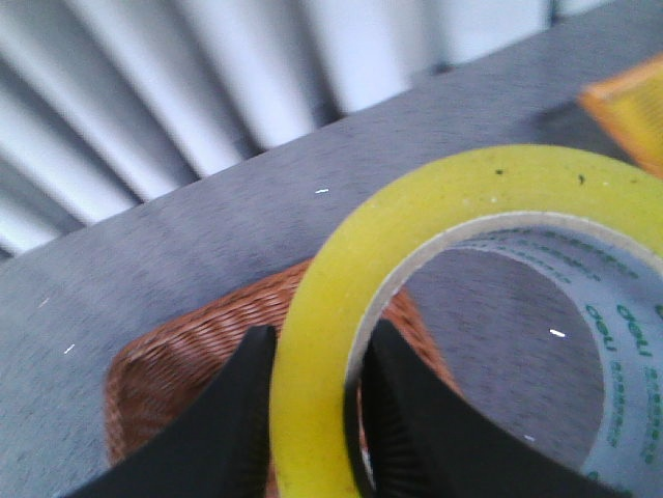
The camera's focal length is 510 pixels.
Looking at the point at (51, 116) and the point at (388, 473), what sits nearer the lens is the point at (388, 473).
From where the picture was taken, the point at (519, 138) is about 524 mm away.
The offset in depth of the point at (214, 214) relative to the point at (471, 381) is 166 mm.
From the viewpoint of this photo, the point at (139, 174) is 565 mm away.
The scene depth at the point at (182, 362) is 431 mm.
The 3D distance between the point at (519, 138) and the point at (139, 174) comes to 409 mm.
The point at (471, 381) and the point at (182, 362) are 238 mm apart.
